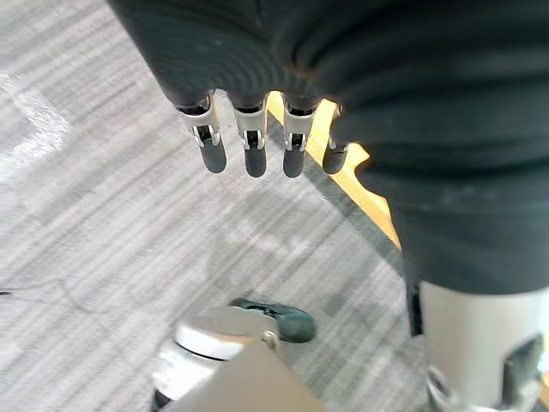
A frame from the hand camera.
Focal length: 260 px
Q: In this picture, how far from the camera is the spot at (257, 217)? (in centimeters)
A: approx. 54.5 centimeters
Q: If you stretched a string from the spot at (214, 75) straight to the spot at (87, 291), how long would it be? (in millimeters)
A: approx. 564 millimeters
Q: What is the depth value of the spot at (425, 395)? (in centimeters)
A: approx. 51.6 centimeters
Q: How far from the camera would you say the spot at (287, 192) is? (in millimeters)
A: approx. 567 millimeters
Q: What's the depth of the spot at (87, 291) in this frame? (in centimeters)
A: approx. 48.6 centimeters
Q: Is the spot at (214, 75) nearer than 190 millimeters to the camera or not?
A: yep
